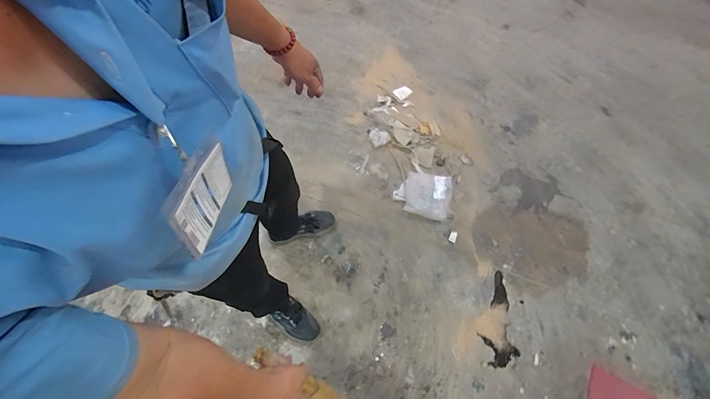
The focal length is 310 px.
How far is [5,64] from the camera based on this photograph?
0.498ft

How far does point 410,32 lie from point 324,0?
0.58 metres

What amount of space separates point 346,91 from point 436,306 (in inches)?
43.34

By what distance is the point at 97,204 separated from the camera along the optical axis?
202 mm

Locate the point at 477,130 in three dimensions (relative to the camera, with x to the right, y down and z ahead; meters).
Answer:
(0.587, -0.330, 1.503)

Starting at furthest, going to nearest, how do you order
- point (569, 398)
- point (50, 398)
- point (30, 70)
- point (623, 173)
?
point (623, 173) → point (569, 398) → point (50, 398) → point (30, 70)

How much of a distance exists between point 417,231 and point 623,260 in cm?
82.0

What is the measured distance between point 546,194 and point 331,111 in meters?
1.06

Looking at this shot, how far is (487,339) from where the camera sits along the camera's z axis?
1.11 m

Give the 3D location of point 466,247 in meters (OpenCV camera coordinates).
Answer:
(0.450, 0.195, 1.266)

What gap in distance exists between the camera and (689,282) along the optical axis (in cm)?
119.1

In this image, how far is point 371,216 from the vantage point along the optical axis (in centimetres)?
132.7

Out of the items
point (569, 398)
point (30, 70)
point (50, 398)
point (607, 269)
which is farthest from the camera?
point (607, 269)

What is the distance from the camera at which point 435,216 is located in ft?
4.19

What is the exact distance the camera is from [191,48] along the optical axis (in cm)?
23.1

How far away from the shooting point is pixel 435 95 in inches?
63.18

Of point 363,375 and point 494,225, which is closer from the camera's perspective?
point 363,375

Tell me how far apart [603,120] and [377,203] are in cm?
120.6

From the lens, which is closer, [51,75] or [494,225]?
[51,75]

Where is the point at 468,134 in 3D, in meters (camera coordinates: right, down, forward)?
(0.536, -0.305, 1.482)

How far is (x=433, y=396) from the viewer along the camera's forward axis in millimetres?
1041

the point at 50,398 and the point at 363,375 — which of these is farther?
the point at 363,375

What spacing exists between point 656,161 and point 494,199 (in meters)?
0.81
